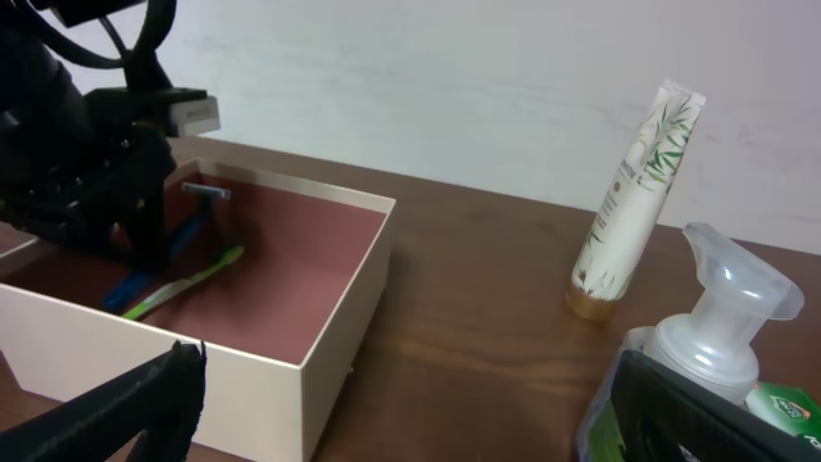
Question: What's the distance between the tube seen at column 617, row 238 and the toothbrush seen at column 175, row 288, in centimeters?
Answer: That's roughly 36.6 centimeters.

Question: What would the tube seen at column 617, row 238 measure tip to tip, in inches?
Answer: Around 8.0 inches long.

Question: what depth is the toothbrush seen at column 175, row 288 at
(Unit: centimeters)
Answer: Roughly 34.4 centimeters.

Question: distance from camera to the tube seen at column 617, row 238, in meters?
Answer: The tube seen at column 617, row 238 sits about 0.335 meters away.

